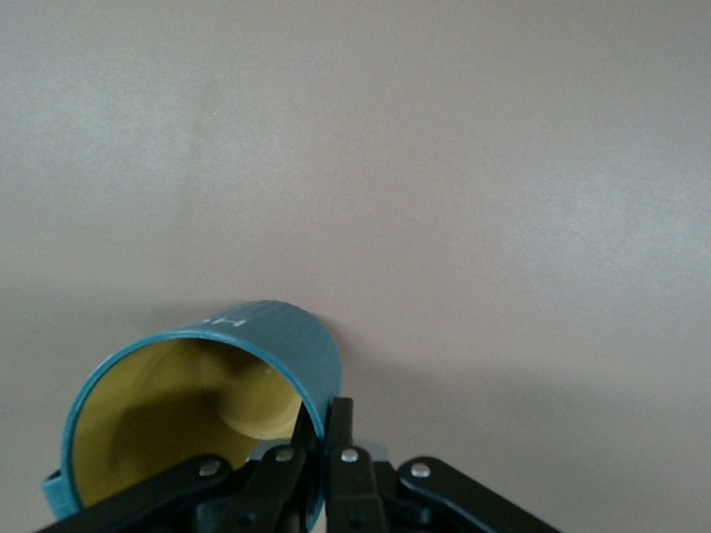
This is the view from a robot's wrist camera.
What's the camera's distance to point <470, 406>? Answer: 9.8 inches
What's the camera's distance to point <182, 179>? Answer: 9.4 inches
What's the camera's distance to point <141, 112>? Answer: 9.3 inches
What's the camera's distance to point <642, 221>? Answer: 9.8 inches
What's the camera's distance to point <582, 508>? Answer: 9.9 inches
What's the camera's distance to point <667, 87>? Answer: 9.7 inches
